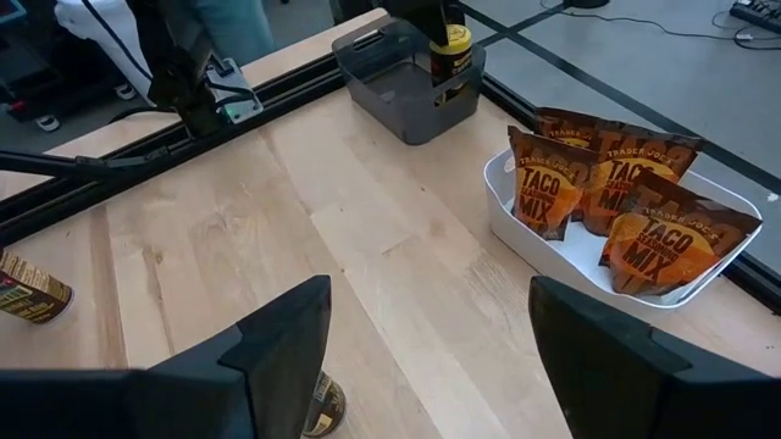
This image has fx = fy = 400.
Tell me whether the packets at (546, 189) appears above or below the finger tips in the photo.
above
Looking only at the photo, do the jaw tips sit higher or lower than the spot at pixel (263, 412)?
higher
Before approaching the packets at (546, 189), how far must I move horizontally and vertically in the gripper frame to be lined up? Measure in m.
0.129 m right, then 0.044 m down
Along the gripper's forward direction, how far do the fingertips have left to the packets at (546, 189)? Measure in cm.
roughly 25.0 cm
